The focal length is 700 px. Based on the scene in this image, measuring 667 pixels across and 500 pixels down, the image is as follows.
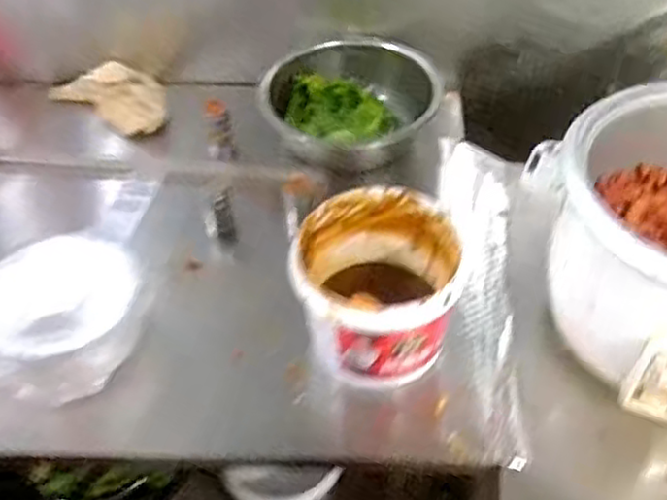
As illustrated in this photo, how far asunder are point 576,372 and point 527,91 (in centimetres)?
50.5

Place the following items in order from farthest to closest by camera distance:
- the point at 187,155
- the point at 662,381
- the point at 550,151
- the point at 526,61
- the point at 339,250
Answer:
the point at 526,61 > the point at 187,155 > the point at 339,250 > the point at 550,151 > the point at 662,381

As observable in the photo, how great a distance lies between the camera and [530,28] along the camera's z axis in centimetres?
108.9

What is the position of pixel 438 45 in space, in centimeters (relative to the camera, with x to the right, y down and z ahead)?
(17.4, -33.5, 115.4)

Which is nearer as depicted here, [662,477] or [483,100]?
[662,477]

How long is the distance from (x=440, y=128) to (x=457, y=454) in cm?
52.5

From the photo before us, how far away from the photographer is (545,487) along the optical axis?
703 millimetres

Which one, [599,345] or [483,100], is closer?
[599,345]

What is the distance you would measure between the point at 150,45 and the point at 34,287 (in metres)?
0.51

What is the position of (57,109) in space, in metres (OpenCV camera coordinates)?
(-0.428, -0.219, 1.133)

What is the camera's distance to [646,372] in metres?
0.68

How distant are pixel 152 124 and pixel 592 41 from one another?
0.68 m

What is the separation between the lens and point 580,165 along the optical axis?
0.69 metres

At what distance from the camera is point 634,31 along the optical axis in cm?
103.1

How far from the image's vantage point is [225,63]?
47.88 inches

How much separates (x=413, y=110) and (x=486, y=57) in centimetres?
17.0

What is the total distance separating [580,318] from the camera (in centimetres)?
71.5

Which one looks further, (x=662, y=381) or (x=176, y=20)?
(x=176, y=20)

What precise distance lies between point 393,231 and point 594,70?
497 millimetres

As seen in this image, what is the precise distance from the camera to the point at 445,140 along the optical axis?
41.47 inches

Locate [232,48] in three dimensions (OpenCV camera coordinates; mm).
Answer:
(-168, -340, 1212)

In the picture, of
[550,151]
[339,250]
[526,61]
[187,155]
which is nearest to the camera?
[550,151]

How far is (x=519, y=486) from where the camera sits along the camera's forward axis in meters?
0.70
